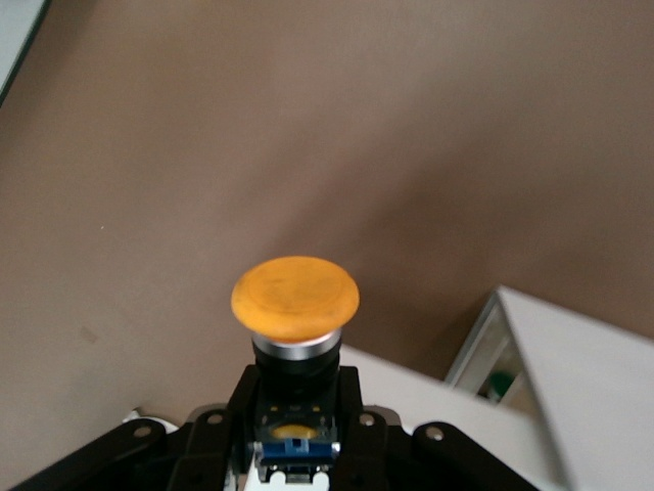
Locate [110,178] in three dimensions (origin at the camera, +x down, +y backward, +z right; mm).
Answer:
(-94, -541, -301)

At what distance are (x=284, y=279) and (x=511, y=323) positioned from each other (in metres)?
0.342

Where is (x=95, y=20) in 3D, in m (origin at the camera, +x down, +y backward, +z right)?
(-0.265, -0.459, -0.274)

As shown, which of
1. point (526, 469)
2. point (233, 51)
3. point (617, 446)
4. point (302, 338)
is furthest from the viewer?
point (233, 51)

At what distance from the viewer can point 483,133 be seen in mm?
425

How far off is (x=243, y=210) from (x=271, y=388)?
1.325 feet

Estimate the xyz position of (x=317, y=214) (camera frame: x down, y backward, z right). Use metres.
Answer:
(-0.041, -0.502, -0.016)

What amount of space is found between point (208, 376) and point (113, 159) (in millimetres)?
370

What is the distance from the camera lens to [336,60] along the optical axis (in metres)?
0.425

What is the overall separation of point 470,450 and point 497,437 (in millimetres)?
205

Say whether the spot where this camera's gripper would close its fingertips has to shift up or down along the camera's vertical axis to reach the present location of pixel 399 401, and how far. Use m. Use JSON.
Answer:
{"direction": "down", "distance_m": 0.049}

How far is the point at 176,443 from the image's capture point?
0.372 feet

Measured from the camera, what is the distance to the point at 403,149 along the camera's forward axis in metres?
0.449

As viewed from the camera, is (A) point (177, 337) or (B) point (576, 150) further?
(A) point (177, 337)

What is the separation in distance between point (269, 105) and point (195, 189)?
152 mm

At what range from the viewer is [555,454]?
0.888 feet

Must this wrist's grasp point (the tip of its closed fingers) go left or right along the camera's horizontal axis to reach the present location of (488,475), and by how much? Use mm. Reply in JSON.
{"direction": "right", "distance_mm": 49}

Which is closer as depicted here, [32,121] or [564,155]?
[564,155]

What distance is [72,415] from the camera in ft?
2.556

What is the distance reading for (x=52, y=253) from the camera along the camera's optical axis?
61.8cm

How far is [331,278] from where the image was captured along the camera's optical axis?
5.86 inches

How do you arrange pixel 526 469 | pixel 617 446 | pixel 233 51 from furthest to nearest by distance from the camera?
pixel 233 51, pixel 617 446, pixel 526 469

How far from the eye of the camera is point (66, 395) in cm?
75.6

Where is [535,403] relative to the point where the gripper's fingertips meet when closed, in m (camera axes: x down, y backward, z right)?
(0.066, -0.151, 0.176)

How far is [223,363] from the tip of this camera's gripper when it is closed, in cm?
51.7

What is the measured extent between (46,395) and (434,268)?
0.786 m

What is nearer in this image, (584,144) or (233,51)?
(584,144)
